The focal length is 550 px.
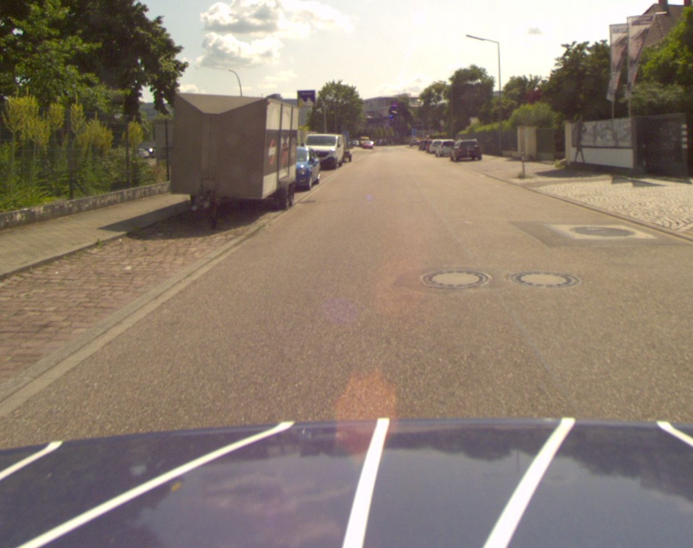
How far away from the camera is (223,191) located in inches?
433

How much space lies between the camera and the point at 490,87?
223ft

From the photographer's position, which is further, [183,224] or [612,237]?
[183,224]

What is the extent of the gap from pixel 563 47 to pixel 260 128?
17246mm

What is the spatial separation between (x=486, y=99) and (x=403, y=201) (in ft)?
195

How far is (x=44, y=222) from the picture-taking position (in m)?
10.7

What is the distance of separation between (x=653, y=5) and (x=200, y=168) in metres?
40.7

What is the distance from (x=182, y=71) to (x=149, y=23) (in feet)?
14.6

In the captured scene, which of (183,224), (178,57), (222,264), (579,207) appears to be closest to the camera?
(222,264)

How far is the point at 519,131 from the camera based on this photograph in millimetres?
33440

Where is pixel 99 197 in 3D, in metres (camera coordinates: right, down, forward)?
(-6.23, -2.03, 14.31)

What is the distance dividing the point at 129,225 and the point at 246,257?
148 inches

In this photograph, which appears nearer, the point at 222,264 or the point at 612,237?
the point at 222,264

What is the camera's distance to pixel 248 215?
13379 millimetres

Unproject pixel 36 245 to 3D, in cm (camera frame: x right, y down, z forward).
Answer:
(-491, -53, 925)

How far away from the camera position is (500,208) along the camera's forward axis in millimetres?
12849

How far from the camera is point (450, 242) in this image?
874cm

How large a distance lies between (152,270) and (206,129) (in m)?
3.74

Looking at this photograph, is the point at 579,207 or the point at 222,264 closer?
the point at 222,264

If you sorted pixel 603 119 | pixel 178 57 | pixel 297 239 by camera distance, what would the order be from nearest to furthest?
1. pixel 297 239
2. pixel 603 119
3. pixel 178 57

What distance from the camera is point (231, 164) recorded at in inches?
429

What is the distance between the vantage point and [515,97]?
2722 inches

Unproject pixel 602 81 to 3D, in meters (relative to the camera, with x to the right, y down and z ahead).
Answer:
(10.77, -7.93, 21.02)
